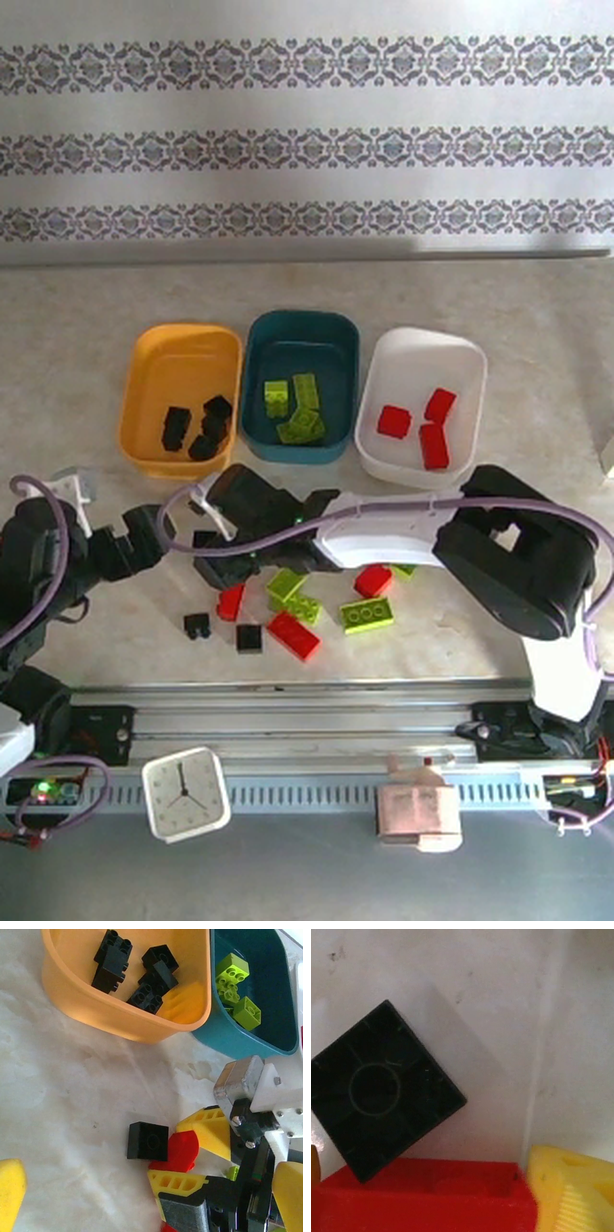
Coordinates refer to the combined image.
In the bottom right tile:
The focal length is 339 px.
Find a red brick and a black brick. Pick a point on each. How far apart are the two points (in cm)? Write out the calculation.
Red brick: at (422, 1203), depth ≈ 6.7 cm
Black brick: at (378, 1089), depth ≈ 8.2 cm
Difference in the image plane ≈ 2.3 cm
Depth difference = 8.2 - 6.7 = 1.5 cm
Distance = √(difference in the image plane² + depth difference²) = √(2.3² + 1.5²) = 2.7 cm
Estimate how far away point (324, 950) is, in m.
0.114
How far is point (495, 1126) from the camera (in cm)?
9.8
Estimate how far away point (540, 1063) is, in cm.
9.9
